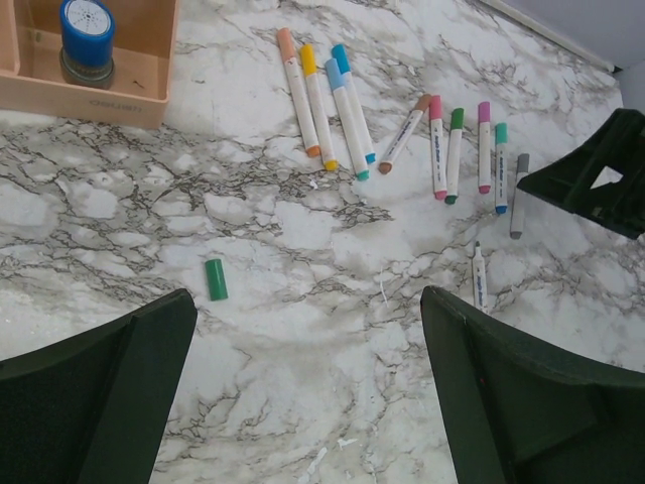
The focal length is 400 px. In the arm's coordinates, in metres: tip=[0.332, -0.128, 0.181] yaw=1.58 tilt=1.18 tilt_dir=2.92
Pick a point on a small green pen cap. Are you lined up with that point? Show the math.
Small green pen cap: pixel (216, 279)
Going straight down, the gripper lands at: (205, 320)
Offset right in the image ~ 0.004 m
Offset up in the image ~ 0.029 m
Image right, in the arm's axes = (cos(yaw), sin(yaw)) = (cos(1.58), sin(1.58)) = (-0.009, 1.000)
Image up, in the arm's axes = (-sin(yaw), cos(yaw)) = (-1.000, -0.009)
Move = offset right * image right + offset up * image up = 0.004 * (-0.009, 1.000) + 0.029 * (-1.000, -0.009) = (-0.029, 0.004) m
New position = tip + move = (0.332, -0.128) + (-0.029, 0.004) = (0.303, -0.124) m
Distance to move = sqrt((-0.029)**2 + 0.004**2) = 0.029 m
Lined up (within 0.02 m)? 0.029 >= 0.02, so no
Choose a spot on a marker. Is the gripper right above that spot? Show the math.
Marker: pixel (294, 75)
Going straight down, the gripper lands at: (205, 320)
Offset right in the image ~ 0.062 m
Offset up in the image ~ 0.220 m
Image right, in the arm's axes = (cos(yaw), sin(yaw)) = (cos(1.58), sin(1.58)) = (-0.009, 1.000)
Image up, in the arm's axes = (-sin(yaw), cos(yaw)) = (-1.000, -0.009)
Move = offset right * image right + offset up * image up = 0.062 * (-0.009, 1.000) + 0.220 * (-1.000, -0.009) = (-0.221, 0.060) m
New position = tip + move = (0.332, -0.128) + (-0.221, 0.060) = (0.111, -0.068) m
Distance to move = sqrt((-0.221)**2 + 0.060**2) = 0.229 m
Lined up (within 0.02 m)? 0.229 >= 0.02, so no
